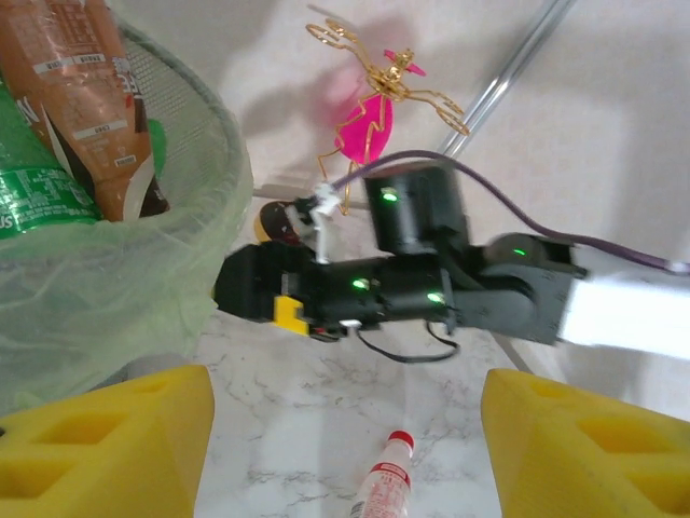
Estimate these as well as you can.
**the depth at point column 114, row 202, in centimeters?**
22.2cm.

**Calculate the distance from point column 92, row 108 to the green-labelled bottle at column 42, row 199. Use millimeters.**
50mm.

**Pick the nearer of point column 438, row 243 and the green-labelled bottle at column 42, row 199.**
The green-labelled bottle at column 42, row 199.

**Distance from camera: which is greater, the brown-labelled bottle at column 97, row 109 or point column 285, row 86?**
Point column 285, row 86.

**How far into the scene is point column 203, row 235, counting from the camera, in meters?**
0.183m.

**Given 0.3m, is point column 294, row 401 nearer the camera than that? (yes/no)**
No.

